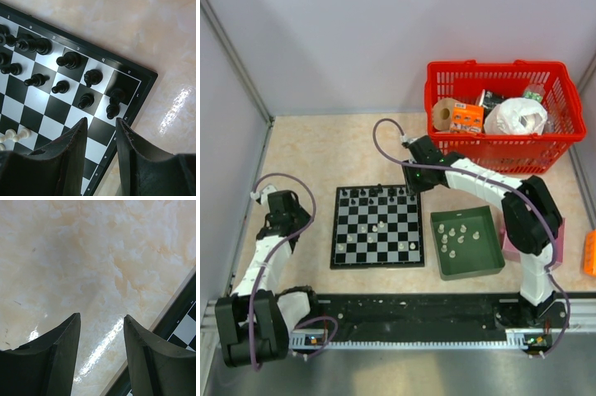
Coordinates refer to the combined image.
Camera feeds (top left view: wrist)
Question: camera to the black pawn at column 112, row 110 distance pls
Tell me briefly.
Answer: The black pawn at column 112, row 110 lies at roughly 19 cm from the camera.

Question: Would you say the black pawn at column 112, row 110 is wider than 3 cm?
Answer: no

